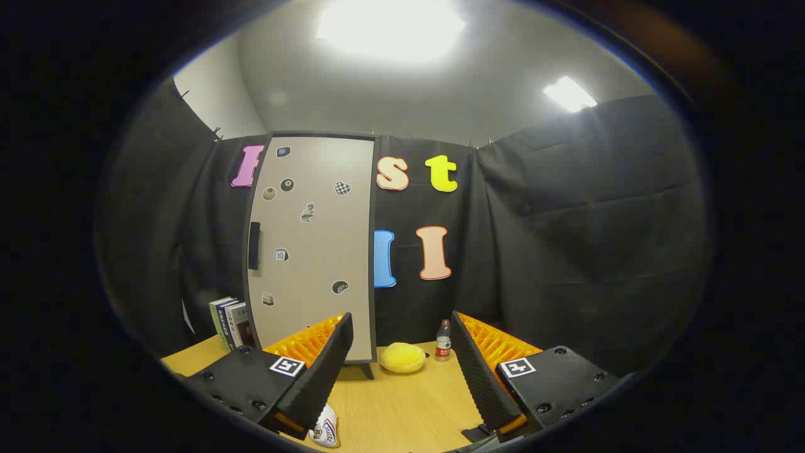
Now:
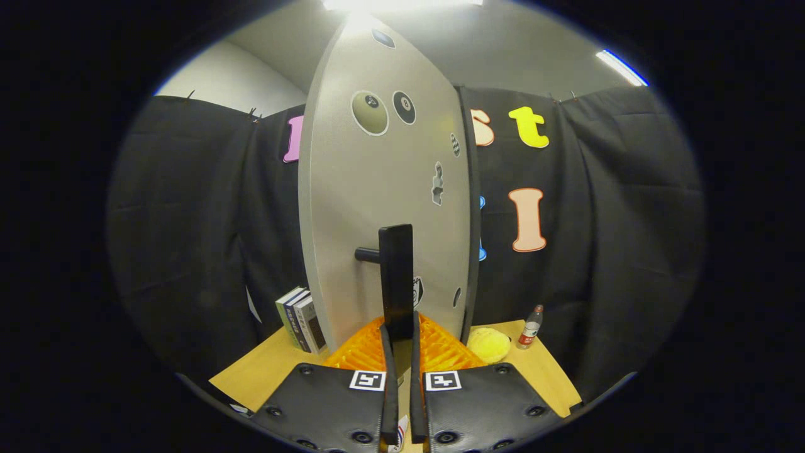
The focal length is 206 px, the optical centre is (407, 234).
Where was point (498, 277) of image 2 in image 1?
[408, 303]
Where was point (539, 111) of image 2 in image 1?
[454, 159]
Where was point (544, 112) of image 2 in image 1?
[458, 160]
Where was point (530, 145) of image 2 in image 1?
[439, 189]
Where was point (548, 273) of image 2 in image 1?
[456, 299]
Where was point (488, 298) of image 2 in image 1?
[399, 321]
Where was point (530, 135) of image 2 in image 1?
[441, 181]
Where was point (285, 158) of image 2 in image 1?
[233, 183]
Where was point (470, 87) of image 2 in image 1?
[399, 137]
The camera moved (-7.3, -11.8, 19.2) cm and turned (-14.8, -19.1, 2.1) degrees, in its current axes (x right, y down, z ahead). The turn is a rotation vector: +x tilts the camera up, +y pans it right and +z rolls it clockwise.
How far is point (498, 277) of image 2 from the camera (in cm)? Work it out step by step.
Match in image 1: (408, 303)
Lens distortion: too large to triangulate
Depth by eye ~ 102.1 cm
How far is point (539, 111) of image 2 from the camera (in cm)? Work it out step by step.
Match in image 1: (454, 159)
Lens distortion: too large to triangulate
Depth by eye ~ 84.8 cm
